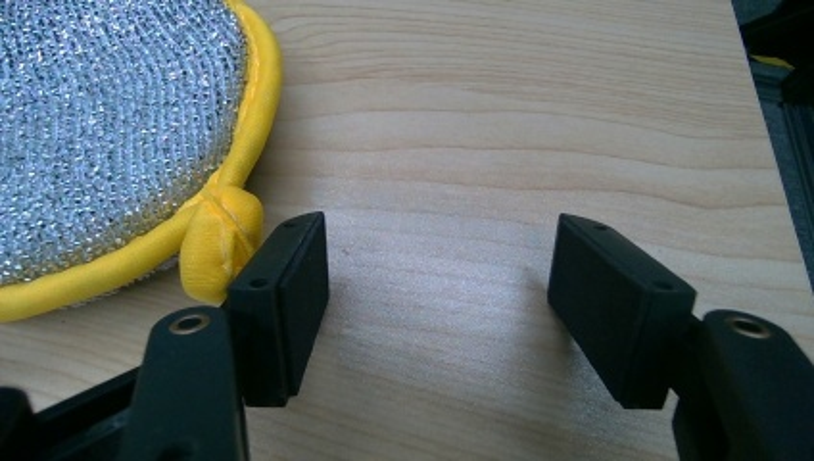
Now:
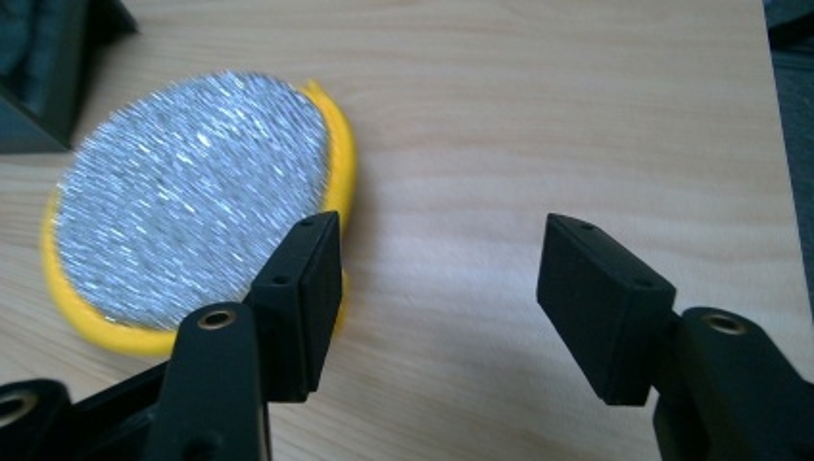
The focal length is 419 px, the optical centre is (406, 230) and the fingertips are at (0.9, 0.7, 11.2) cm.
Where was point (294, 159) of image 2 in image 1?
[194, 58]
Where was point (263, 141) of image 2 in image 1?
[152, 38]
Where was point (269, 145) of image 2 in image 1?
[159, 41]
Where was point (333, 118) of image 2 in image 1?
[253, 26]
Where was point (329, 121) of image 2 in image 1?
[247, 28]
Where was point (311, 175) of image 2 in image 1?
[218, 81]
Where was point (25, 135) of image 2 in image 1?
out of view
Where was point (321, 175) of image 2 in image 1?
[231, 82]
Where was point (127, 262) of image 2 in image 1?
out of view
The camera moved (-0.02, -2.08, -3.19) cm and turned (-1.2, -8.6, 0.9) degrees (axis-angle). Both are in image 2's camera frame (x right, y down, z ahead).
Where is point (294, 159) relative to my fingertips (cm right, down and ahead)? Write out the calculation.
Match in image 1: (194, 58)
Lens distortion: small
Corrected for the turn = (194, 58) rotated by (1.2, 8.6, -0.9) degrees = (264, 61)
Shift in y = 61 - 159 = -98 px
Pixels from centre = 61 - 230 = -169 px
Depth = (focal length * move down - pixels from centre * move ahead) / shift = (419 * (-2.08) - (-169) * (-3.19)) / (-98) = (-871.52 - 539.11) / (-98) = -1410.63 / (-98) = 14.4 cm
Right of the camera = (x - centre x) * depth / focal length = (294 - 406) * 14.4 / 419 = -3.8 cm
Down from the camera = (y - centre y) * depth / focal length = (159 - 230) * 14.4 / 419 = -2.4 cm
Offset = (right, down, depth) - fingertips = (-3.8, -2.4, 14.4) - (0.9, 0.7, 11.2) = (-4.7, -3.1, 3.2) cm
Would closing now pinch that exact spot? no
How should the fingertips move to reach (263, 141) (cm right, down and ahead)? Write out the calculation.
Match in image 1: (152, 38)
Lens distortion: small
Corrected for the turn = (152, 38) rotated by (1.2, 8.6, -0.9) degrees = (227, 45)
Shift in y = 45 - 141 = -96 px
Pixels from centre = 45 - 230 = -185 px
Depth = (focal length * move down - pixels from centre * move ahead) / shift = (419 * (-2.08) - (-185) * (-3.19)) / (-96) = (-871.52 - 590.15) / (-96) = -1461.67 / (-96) = 15.2 cm
Right of the camera = (x - centre x) * depth / focal length = (263 - 406) * 15.2 / 419 = -5.2 cm
Down from the camera = (y - centre y) * depth / focal length = (141 - 230) * 15.2 / 419 = -3.2 cm
Offset = (right, down, depth) - fingertips = (-5.2, -3.2, 15.2) - (0.9, 0.7, 11.2) = (-6.1, -3.9, 4.0) cm
Would closing now pinch that exact spot? no
